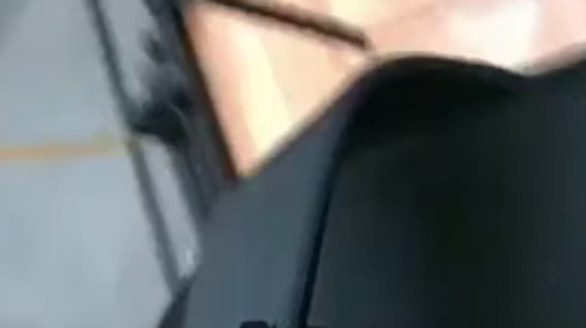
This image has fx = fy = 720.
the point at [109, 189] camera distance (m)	2.27
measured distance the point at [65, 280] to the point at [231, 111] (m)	2.05
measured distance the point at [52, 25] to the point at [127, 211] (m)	0.89
